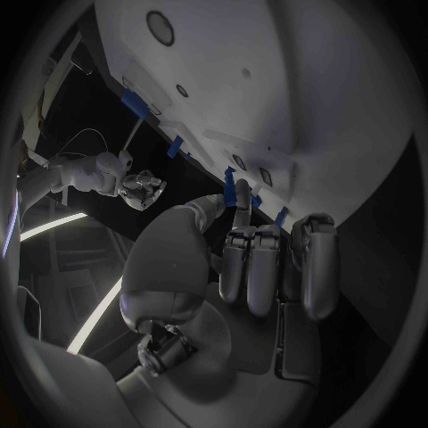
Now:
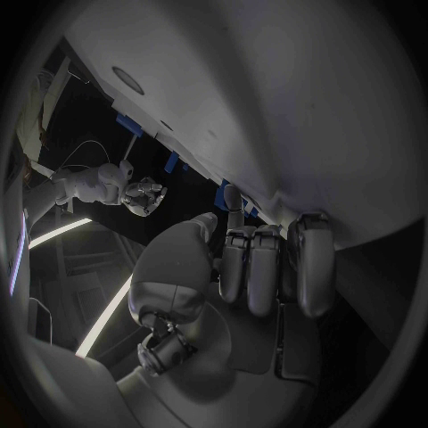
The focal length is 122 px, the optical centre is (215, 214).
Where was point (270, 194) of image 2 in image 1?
[292, 149]
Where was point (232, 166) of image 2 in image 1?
[254, 120]
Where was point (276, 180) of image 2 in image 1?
[297, 137]
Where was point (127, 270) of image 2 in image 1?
[119, 269]
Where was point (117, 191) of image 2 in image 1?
[114, 181]
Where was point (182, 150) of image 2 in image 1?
[187, 133]
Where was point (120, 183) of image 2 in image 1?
[118, 173]
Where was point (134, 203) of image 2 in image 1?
[131, 196]
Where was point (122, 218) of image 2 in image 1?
[117, 213]
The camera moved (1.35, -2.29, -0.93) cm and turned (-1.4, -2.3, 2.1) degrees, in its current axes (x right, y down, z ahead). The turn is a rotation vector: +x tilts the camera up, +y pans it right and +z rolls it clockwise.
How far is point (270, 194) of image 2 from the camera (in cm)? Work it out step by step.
Same point in image 1: (292, 149)
Lens distortion: too large to triangulate
Depth ~ 6.2 cm
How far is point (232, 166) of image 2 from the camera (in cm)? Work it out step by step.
Same point in image 1: (254, 120)
Lens distortion: too large to triangulate
Depth ~ 6.7 cm
